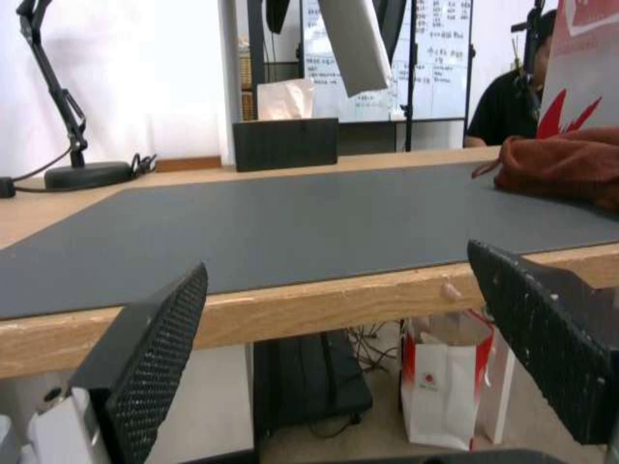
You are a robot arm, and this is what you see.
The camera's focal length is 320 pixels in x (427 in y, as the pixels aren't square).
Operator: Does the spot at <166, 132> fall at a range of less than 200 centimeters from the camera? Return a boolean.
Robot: True
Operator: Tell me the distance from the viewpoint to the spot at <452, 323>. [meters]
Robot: 1.088 meters.
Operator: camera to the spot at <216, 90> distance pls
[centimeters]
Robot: 83.8 centimeters.
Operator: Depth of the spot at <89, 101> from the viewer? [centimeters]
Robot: 79.3 centimeters.
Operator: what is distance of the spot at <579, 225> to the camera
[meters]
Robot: 0.321 meters.
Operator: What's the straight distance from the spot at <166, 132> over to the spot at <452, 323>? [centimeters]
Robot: 101.0 centimeters.
